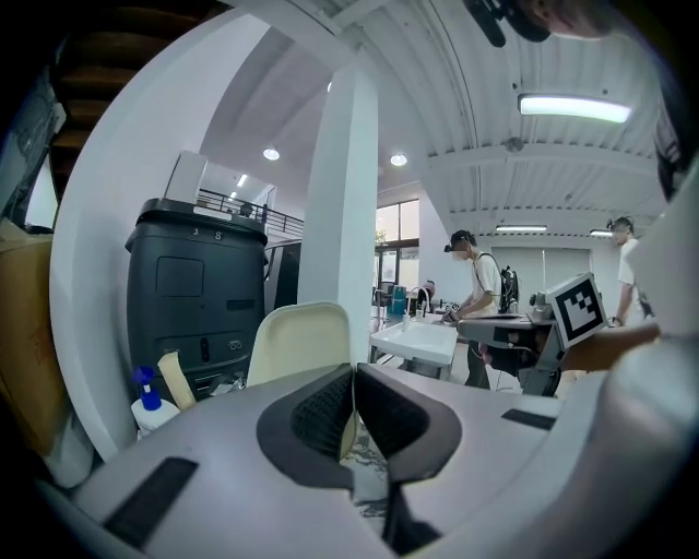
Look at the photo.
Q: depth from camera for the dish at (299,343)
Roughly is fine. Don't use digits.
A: thirteen centimetres
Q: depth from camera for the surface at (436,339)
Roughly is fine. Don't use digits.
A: ninety-five centimetres
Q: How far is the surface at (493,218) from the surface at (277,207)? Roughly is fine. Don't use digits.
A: six hundred twenty-four centimetres
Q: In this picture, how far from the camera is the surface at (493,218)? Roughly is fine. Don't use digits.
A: two hundred seventy-three centimetres
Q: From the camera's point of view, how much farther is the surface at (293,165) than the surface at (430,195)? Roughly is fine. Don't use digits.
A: two hundred sixteen centimetres
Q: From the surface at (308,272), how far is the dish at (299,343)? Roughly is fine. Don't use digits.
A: fifty-two centimetres
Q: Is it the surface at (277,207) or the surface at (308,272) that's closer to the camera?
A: the surface at (308,272)
